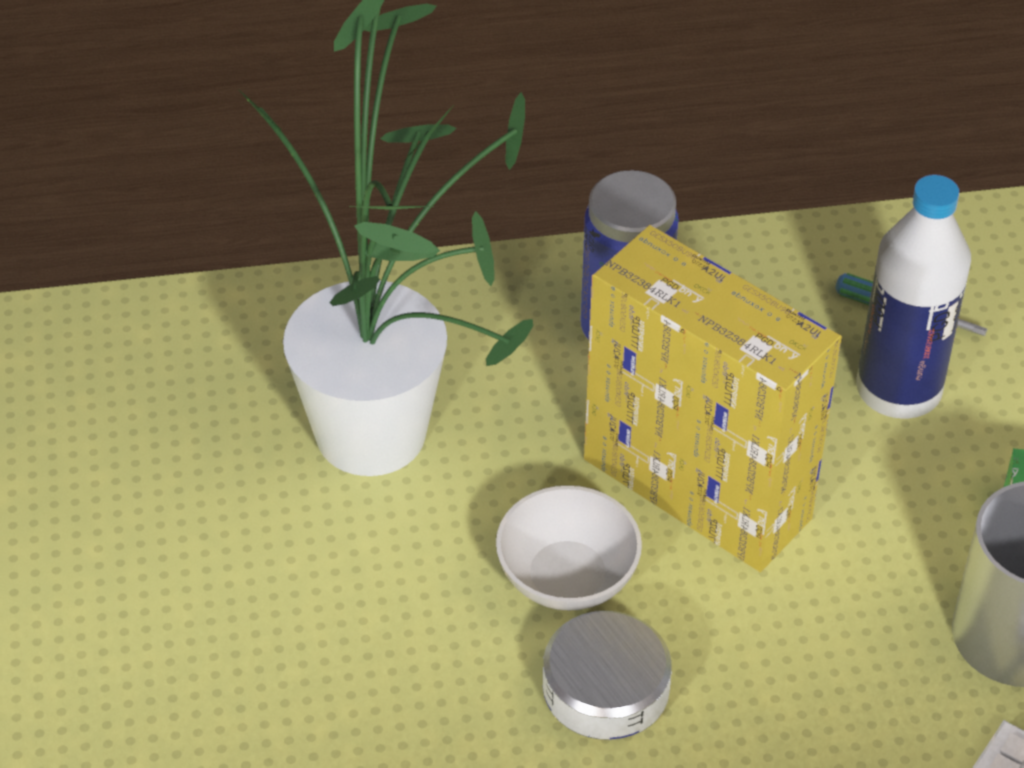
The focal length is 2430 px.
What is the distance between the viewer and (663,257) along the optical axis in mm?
1624

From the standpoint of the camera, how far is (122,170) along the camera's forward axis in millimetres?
3176

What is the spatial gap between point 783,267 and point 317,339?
40.1 centimetres

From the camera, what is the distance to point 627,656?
1606 mm

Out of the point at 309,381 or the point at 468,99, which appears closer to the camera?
the point at 309,381

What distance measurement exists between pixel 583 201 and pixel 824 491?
144.1 centimetres

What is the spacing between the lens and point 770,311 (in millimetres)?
1592

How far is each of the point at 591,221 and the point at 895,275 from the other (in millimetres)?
221

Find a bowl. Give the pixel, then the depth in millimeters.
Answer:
(568, 547), 1704 millimeters

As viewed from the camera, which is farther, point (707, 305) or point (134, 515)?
point (134, 515)

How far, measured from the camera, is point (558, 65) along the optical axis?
3316 millimetres

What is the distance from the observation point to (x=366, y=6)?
1.566m

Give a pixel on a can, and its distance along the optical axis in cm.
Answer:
(606, 675), 159.6 cm

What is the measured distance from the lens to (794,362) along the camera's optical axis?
1563mm

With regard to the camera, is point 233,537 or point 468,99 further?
point 468,99

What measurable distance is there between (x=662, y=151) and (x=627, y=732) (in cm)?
170.1

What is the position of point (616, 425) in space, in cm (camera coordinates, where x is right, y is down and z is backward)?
(7.3, 2.9, -170.4)

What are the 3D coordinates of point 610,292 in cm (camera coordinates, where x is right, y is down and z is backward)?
(6.5, -6.1, -161.1)

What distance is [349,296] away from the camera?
62.25 inches
